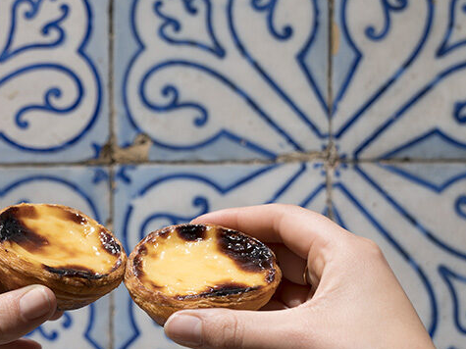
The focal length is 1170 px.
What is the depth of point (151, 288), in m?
0.56
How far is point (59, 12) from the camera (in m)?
0.74
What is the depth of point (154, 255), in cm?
59.7
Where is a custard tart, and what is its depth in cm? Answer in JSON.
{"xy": [199, 271], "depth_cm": 58.3}
